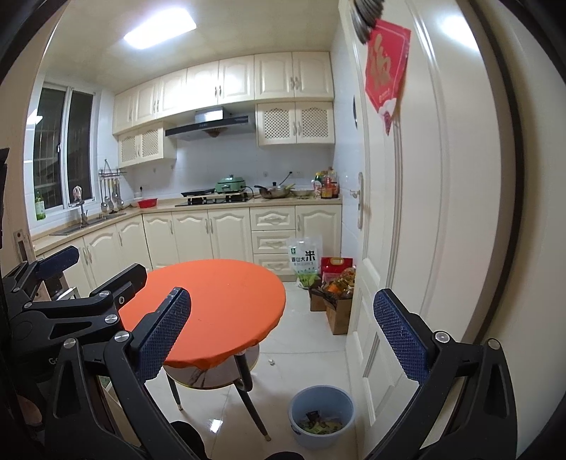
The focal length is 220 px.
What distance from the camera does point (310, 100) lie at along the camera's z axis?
1875 mm

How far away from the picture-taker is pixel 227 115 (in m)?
2.035

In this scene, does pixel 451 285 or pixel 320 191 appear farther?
pixel 320 191

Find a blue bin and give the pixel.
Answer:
(322, 414)

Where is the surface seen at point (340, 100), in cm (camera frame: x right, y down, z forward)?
(51.2, -108.5, 158.4)

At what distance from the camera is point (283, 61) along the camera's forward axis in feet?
5.620

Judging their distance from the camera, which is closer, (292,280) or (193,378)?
(193,378)

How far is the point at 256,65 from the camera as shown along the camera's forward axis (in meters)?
1.734

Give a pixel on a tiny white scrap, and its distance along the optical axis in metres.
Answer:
[271, 362], 1.140 metres

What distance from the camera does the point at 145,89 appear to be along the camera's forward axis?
180.7 cm

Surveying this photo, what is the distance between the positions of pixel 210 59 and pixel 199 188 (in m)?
1.517

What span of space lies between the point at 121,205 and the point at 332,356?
2.697 metres

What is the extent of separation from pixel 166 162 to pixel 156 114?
2.237 ft

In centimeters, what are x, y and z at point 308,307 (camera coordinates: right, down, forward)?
(22.5, 65.5, 169.4)

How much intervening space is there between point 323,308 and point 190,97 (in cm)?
238.1

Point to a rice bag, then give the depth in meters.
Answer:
[304, 260], 1.921 meters

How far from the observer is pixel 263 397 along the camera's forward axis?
88.3 centimetres

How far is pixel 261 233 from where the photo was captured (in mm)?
2013

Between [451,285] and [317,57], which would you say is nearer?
[451,285]

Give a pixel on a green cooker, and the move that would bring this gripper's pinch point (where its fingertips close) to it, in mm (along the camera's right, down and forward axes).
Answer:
(232, 185), offset (-471, -444, 1918)

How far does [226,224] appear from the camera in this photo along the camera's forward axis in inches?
79.62
